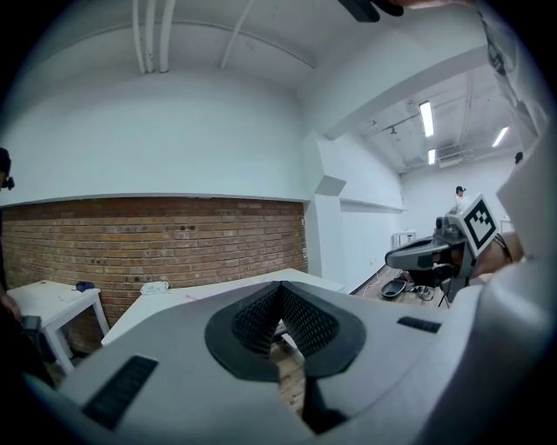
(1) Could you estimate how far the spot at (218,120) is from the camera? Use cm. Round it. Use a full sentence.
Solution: The z-distance from the camera to the spot at (218,120) is 90 cm.
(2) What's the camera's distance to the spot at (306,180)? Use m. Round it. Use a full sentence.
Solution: In this image, the depth of the spot at (306,180) is roughly 1.33 m.
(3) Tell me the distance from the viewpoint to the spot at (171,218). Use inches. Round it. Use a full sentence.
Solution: The estimated depth of the spot at (171,218) from the camera is 31 in.
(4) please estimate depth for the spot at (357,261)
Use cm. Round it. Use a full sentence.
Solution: The depth of the spot at (357,261) is 194 cm.
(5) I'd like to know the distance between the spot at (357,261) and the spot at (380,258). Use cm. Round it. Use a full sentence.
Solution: The spot at (357,261) and the spot at (380,258) sit about 123 cm from each other.
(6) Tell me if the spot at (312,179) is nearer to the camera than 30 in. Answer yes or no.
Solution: No.
